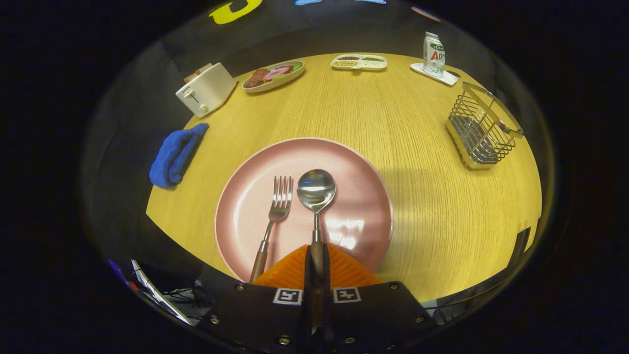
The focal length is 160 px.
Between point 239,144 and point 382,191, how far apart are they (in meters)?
0.246

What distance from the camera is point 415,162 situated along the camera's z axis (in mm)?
169

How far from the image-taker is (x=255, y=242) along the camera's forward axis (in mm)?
163

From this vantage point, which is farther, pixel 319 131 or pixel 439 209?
pixel 319 131

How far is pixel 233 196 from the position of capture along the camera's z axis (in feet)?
0.613

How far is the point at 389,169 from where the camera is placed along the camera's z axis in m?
0.174

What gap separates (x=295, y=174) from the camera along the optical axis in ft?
0.621

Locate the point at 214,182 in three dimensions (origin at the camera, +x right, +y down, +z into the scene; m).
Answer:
(-0.177, 0.005, 0.225)

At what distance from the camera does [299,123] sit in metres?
0.243

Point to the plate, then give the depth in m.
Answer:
[245, 196], 0.192 m

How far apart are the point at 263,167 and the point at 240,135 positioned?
12.8 centimetres

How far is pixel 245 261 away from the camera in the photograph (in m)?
0.150

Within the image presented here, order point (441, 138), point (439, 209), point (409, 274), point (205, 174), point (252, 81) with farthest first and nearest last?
point (252, 81) → point (205, 174) → point (441, 138) → point (439, 209) → point (409, 274)

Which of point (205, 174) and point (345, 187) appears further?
point (205, 174)

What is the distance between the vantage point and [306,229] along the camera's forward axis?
15.9 centimetres

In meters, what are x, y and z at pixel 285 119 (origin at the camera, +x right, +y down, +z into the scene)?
(-0.058, -0.120, 0.254)

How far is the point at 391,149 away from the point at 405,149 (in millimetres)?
18

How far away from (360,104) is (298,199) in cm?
20.5
